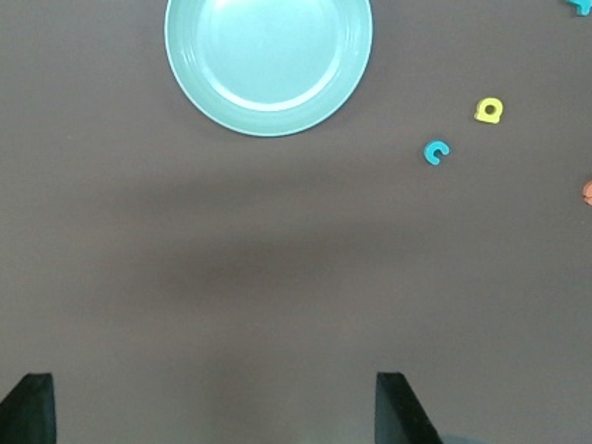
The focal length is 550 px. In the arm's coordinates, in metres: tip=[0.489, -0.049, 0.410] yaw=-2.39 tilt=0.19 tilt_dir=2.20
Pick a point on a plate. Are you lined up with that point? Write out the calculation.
Plate: at (270, 10)
Going straight down, the gripper lands at: (249, 133)
Error right in the picture ≈ 0.023 m
Error up in the picture ≈ 0.118 m
Picture right, in the arm's axes = (cos(yaw), sin(yaw)) = (cos(-2.39), sin(-2.39)) = (-0.731, -0.683)
Picture up, in the arm's axes = (-sin(yaw), cos(yaw)) = (0.683, -0.731)
Move = error right × picture right + error up × picture up = 0.023 × (-0.731, -0.683) + 0.118 × (0.683, -0.731) = (0.064, -0.102) m
New position = tip + move = (0.489, -0.049) + (0.064, -0.102) = (0.553, -0.151) m
Distance to move = √(0.064² + (-0.102)²) = 0.120 m
Lined up (within 0.02 m)? 0.120 ≥ 0.02, so no
